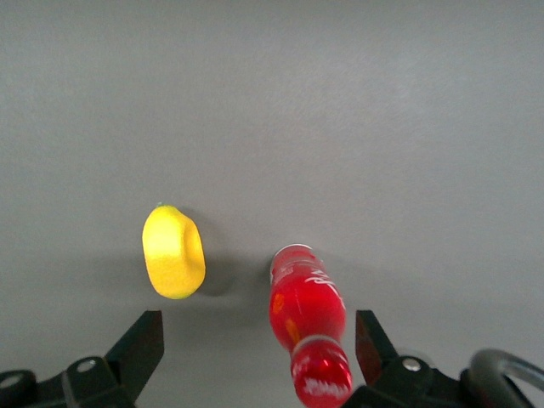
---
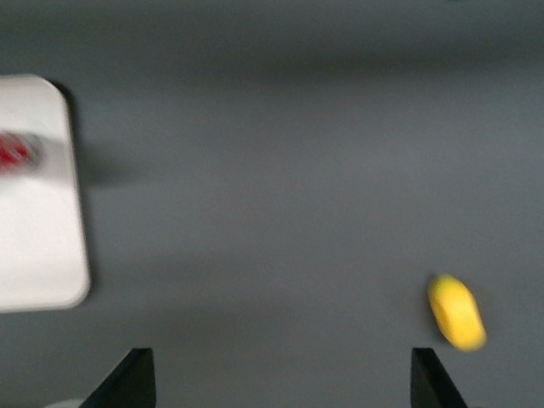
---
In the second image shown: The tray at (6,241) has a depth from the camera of 53.3 cm.
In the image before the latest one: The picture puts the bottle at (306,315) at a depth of 18.3 cm.
